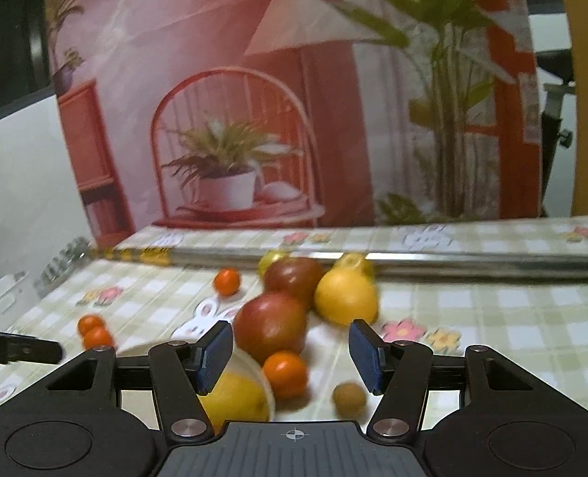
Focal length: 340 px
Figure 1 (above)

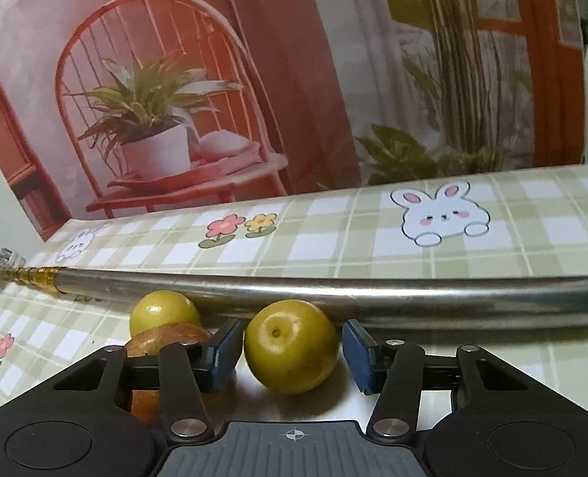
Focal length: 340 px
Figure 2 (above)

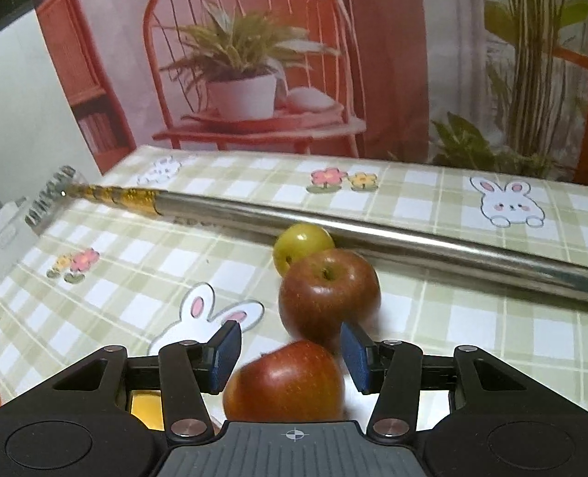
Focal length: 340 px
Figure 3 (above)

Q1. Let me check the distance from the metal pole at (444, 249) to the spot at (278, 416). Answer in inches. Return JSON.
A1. {"answer_in": 6.6}

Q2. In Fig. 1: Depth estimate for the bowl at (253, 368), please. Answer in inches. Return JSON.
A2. {"answer_in": 10.1}

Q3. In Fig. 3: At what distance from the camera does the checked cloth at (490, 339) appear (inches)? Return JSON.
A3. {"answer_in": 8.0}

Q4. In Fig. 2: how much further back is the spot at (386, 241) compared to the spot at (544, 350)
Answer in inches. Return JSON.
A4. {"answer_in": 4.4}

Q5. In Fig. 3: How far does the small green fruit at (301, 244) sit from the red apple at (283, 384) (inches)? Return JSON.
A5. {"answer_in": 4.5}

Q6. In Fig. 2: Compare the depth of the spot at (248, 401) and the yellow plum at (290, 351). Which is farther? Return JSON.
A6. {"answer": "spot at (248, 401)"}

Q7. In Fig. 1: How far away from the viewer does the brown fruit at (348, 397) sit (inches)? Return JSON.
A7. {"answer_in": 8.7}

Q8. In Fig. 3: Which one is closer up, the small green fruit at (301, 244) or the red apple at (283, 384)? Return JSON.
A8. {"answer": "red apple"}

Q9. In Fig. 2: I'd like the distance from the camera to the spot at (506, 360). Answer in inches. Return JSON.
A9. {"answer_in": 5.6}

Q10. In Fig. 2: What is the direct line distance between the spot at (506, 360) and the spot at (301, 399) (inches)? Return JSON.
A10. {"answer_in": 4.3}

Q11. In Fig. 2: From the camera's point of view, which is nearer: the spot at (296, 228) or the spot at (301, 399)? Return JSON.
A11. {"answer": "spot at (301, 399)"}

